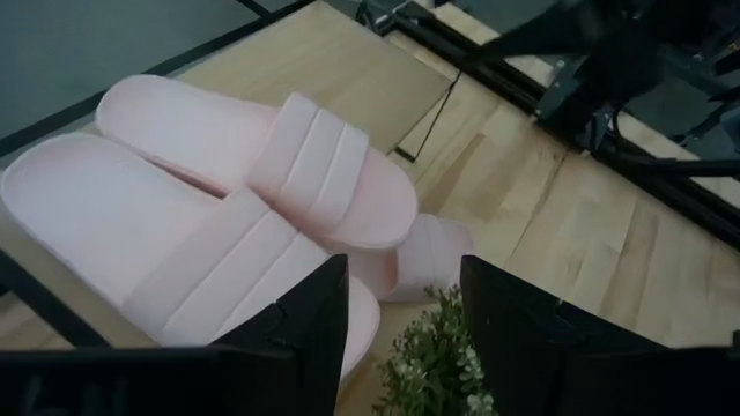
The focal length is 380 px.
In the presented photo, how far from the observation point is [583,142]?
0.64 meters

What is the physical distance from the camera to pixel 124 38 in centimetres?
168.2

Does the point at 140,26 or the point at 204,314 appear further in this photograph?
the point at 140,26

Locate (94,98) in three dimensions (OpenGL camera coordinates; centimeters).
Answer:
(-111.1, 45.1, -147.8)

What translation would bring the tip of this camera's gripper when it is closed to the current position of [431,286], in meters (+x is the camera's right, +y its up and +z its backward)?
(0.055, -0.063, -0.303)

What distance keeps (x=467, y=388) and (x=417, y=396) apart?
3.5cm

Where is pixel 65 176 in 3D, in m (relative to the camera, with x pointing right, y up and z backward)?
(-0.190, 0.022, -0.230)

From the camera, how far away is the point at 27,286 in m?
0.21

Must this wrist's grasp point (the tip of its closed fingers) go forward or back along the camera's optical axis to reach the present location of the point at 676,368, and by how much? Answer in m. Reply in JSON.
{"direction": "back", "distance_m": 0.070}

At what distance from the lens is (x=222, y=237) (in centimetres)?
20.3

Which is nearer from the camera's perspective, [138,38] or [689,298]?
[689,298]

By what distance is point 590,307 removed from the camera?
0.49 m

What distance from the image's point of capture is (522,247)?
513 millimetres

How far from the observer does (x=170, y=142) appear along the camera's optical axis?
0.26 meters

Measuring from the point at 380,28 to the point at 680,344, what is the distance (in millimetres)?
669

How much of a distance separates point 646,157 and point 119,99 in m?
0.75

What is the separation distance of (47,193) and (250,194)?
0.399 feet

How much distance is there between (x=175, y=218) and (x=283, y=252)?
74 millimetres

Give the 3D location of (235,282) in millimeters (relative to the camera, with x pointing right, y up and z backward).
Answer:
(-72, -37, -196)

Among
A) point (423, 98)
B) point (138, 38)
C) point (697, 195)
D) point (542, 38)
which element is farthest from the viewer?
point (138, 38)

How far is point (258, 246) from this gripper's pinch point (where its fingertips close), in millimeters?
123

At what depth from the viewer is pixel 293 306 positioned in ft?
0.24

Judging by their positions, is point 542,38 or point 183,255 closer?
point 183,255

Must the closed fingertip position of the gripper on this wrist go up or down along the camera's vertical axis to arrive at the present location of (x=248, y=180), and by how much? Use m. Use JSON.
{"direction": "up", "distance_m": 0.039}

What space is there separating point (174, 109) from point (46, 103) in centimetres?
162.2

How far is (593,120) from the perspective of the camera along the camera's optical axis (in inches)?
24.97

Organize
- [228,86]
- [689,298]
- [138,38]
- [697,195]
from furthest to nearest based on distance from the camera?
[138,38], [697,195], [689,298], [228,86]
